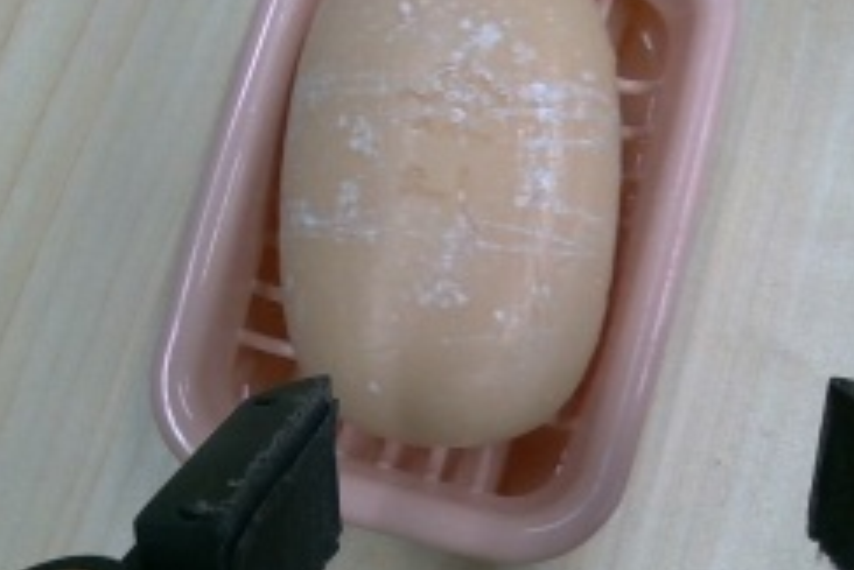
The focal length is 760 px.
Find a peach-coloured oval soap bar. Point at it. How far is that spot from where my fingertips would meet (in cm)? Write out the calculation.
Where the fingertips would meet: pixel (576, 432), depth ≈ 11.4 cm
Peach-coloured oval soap bar: pixel (453, 141), depth ≈ 12.0 cm
Ahead = object depth - fingertip depth = 12.0 - 11.4 = 0.6 cm
Right of the fingertips ≈ -1.9 cm
Down from the fingertips ≈ -4.5 cm
Distance = √(ahead² + right² + down²) = √(0.6² + (-1.9)² + (-4.5)²) = 4.9 cm
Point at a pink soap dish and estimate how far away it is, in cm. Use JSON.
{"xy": [509, 501], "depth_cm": 13.7}
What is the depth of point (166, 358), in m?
0.128
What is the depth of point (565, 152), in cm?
12.2
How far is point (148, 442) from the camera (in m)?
0.160
